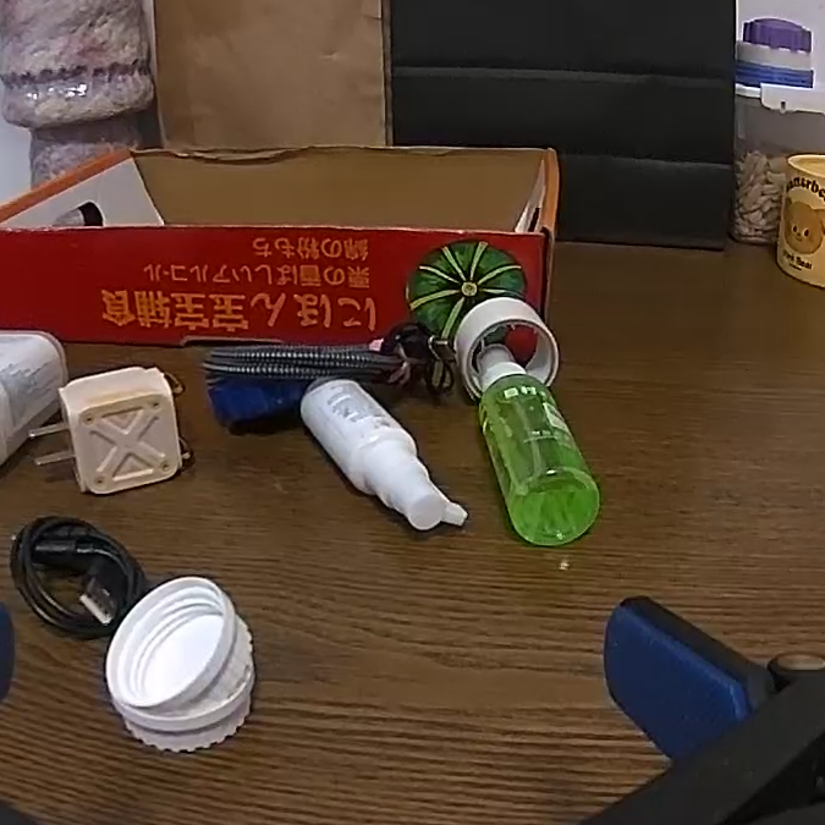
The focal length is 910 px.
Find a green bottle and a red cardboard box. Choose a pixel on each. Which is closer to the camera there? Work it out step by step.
Green bottle: pixel (551, 496), depth ≈ 30.4 cm
Red cardboard box: pixel (143, 248), depth ≈ 46.9 cm
Compare the depths: 30.4 < 46.9
Closer to the camera: green bottle
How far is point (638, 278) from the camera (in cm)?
57.3
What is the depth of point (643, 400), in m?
0.413
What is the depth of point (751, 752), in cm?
6.9
